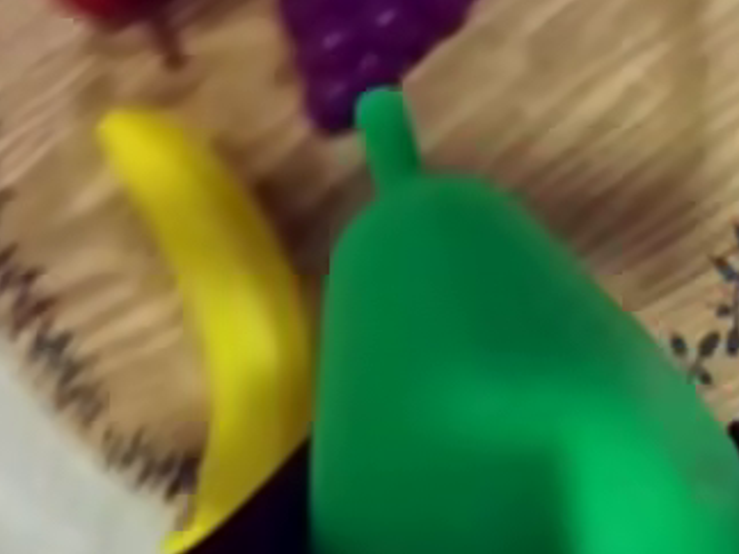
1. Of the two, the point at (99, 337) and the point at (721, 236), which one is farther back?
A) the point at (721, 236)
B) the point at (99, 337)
B)
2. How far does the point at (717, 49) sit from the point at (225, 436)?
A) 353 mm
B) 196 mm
B)
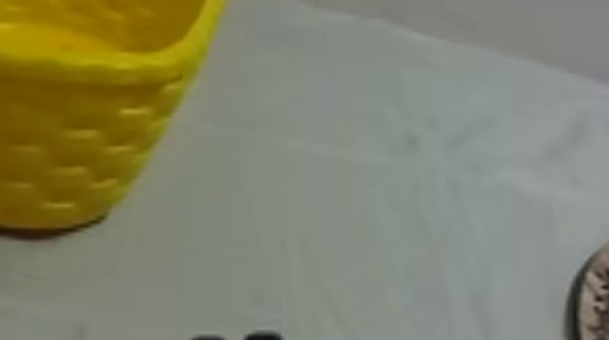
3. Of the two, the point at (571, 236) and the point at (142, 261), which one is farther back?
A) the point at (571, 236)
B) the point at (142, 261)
A)
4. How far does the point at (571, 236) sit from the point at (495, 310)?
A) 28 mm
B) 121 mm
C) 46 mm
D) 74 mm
B)
